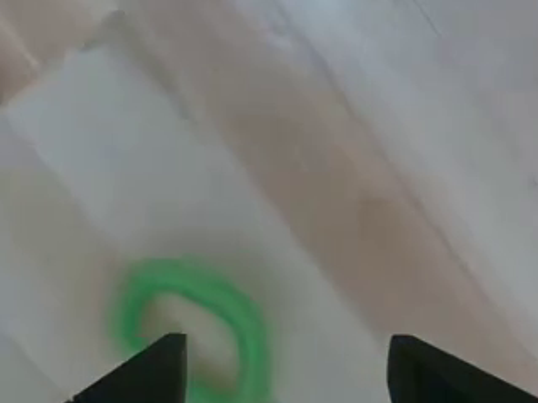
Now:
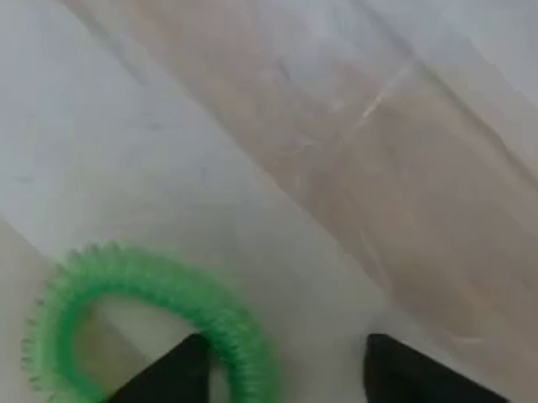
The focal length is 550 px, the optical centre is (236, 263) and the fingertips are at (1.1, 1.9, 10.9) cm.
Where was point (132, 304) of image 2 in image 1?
[177, 300]
